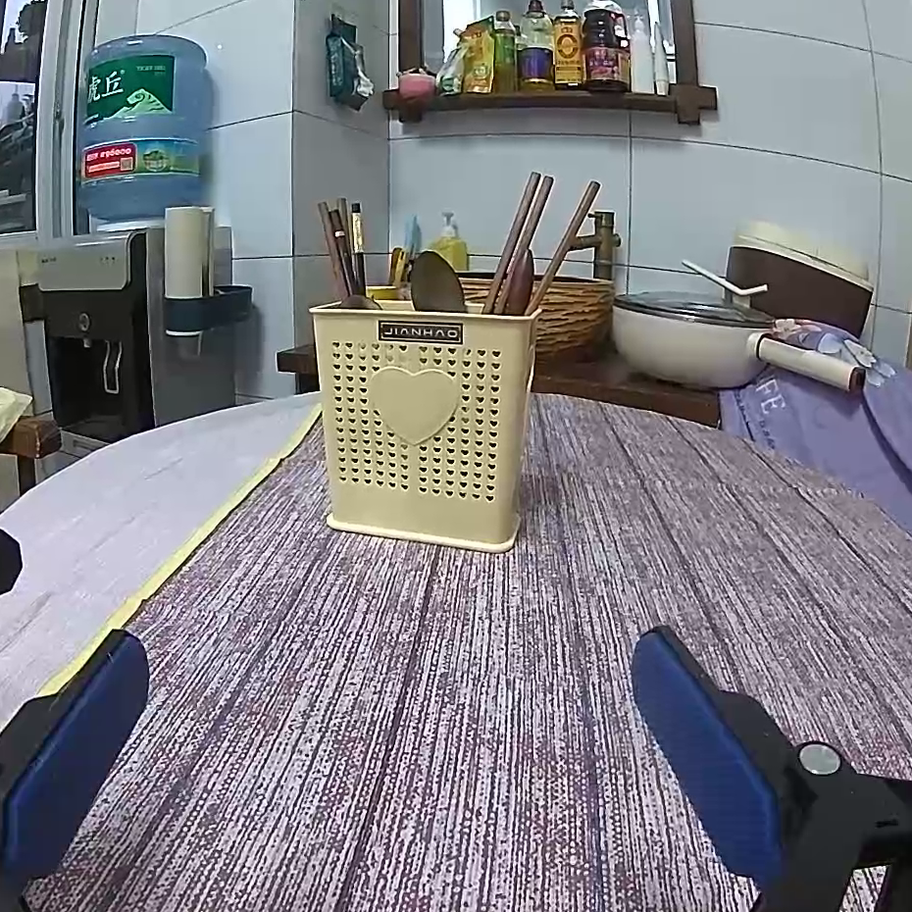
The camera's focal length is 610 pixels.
Depth of the round table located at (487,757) from the viewer? Tell me briefly.
223 millimeters from the camera.
Does the cream perforated utensil holder fit in 100 millimeters of space side to side?
no
What's the distance to the cream perforated utensil holder from the camera position? Tell me briefly.
379 millimeters or so.
